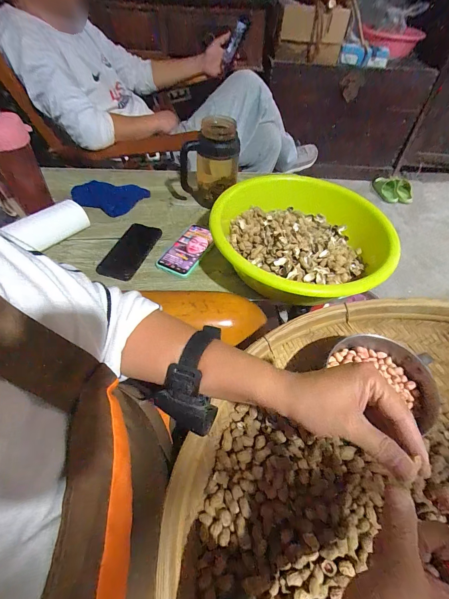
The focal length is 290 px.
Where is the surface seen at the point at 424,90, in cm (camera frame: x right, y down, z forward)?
(114.1, -119.1, 162.6)

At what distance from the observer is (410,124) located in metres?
1.757

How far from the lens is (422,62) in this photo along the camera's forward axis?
1.616 m

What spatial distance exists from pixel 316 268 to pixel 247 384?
289 mm

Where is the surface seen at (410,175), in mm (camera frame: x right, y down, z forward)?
(1286, -858, 1975)

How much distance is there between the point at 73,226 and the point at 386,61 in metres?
1.906

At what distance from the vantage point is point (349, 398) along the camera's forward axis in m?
0.239

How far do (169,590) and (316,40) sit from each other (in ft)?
6.308

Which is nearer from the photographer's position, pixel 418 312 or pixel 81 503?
pixel 81 503

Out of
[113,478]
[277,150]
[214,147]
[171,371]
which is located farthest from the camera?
[277,150]

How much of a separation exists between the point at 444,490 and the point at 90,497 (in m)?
0.260

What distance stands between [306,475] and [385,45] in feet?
6.913

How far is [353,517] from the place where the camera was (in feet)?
1.085

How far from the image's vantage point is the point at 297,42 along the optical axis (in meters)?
1.451

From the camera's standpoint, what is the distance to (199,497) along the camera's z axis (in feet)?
1.207

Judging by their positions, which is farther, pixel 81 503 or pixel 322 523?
pixel 322 523

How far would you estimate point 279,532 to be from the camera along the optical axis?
1.111 feet

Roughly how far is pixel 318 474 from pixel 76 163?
40.58 inches

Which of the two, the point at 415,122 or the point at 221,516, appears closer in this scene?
the point at 221,516

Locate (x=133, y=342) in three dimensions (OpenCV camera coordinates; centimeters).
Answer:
(-9.7, 4.6, 30.2)

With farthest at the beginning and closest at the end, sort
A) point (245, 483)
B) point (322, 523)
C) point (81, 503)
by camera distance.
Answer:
point (245, 483) > point (322, 523) > point (81, 503)

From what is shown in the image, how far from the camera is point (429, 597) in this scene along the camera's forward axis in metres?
0.190

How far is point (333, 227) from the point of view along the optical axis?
641 mm
